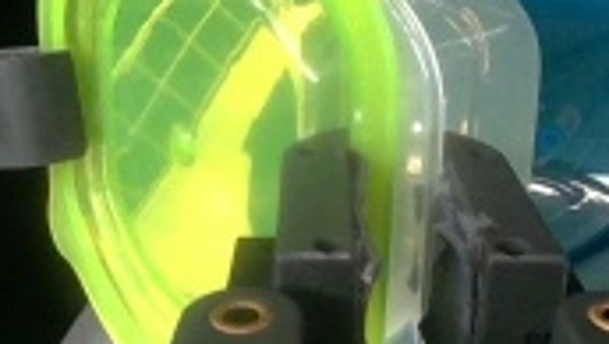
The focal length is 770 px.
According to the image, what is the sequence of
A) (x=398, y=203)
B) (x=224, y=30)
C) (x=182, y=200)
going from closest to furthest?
1. (x=398, y=203)
2. (x=224, y=30)
3. (x=182, y=200)

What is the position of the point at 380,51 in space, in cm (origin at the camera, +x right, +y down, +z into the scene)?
(1.0, -1.6, 10.2)

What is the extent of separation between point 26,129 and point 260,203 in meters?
0.057

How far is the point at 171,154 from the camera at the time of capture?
16.1 centimetres

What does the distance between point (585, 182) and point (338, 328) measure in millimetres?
108

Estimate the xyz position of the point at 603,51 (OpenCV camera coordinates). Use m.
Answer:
(0.072, -0.029, 0.184)

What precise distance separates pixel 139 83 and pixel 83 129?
0.078 ft

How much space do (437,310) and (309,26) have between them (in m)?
0.050

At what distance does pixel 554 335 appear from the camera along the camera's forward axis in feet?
0.236

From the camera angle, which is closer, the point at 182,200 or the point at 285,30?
the point at 285,30

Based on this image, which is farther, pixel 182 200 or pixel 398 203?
pixel 182 200

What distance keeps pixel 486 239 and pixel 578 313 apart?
1.2 centimetres

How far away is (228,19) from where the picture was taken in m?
0.135

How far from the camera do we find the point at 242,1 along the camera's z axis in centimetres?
13.1

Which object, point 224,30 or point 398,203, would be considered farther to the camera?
point 224,30

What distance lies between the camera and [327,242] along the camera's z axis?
78 millimetres

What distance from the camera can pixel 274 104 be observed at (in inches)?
5.16

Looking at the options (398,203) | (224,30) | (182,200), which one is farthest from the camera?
(182,200)

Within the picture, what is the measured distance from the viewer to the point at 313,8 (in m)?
0.117

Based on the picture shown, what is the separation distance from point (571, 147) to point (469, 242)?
10.3cm

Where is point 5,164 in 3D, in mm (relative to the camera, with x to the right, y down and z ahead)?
(-65, -2, 167)

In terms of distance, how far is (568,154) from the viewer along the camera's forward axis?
0.174m

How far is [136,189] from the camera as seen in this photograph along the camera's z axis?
0.170 m
